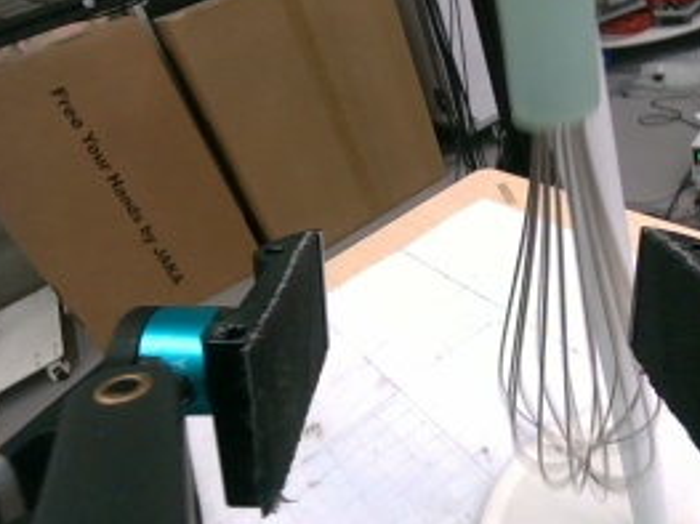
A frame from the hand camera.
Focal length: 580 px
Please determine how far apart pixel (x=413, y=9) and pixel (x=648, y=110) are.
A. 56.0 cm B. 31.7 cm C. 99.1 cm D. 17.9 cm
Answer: C
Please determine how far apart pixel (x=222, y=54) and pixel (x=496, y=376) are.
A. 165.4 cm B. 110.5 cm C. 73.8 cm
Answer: A
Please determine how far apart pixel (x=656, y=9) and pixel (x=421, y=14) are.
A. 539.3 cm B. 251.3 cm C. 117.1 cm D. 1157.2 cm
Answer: C
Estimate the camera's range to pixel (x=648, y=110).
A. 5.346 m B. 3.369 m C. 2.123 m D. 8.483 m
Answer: C
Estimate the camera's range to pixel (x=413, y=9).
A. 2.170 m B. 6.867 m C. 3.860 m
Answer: A
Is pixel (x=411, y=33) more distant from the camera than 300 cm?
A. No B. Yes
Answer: A
